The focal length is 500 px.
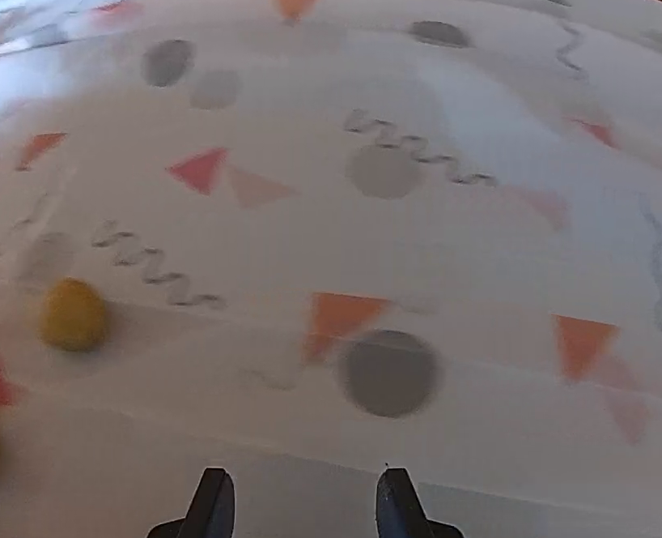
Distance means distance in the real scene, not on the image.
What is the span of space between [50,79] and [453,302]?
258mm

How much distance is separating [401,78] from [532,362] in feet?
0.458

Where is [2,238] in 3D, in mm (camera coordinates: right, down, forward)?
(-151, -20, 195)

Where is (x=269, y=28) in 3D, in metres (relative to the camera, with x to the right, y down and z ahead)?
(-0.029, -0.125, 0.234)

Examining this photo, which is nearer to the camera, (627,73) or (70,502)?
(70,502)

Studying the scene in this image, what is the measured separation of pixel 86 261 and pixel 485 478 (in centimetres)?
16.7

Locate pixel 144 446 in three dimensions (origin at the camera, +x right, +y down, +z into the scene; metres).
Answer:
(-0.059, 0.054, 0.141)

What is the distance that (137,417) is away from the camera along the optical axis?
5.77 inches

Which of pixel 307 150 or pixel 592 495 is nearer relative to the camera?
pixel 592 495

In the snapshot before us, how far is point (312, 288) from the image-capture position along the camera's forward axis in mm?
170

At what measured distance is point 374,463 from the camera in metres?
0.136

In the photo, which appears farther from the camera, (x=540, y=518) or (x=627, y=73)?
(x=627, y=73)

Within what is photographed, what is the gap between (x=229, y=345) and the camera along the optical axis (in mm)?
160

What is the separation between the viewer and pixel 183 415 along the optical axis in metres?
0.147

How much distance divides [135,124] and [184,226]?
0.077 metres

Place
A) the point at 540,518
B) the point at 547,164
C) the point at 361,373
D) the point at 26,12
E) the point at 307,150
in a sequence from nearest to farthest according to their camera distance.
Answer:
the point at 540,518 < the point at 361,373 < the point at 547,164 < the point at 307,150 < the point at 26,12

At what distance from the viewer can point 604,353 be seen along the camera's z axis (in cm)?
15.0

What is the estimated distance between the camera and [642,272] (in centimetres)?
16.4

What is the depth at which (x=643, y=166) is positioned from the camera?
16.4 cm

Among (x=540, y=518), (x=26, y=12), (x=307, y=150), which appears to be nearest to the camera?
(x=540, y=518)

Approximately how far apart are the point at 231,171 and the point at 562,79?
15.8 cm

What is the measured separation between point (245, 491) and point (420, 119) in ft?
0.544

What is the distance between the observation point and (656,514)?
4.66 inches
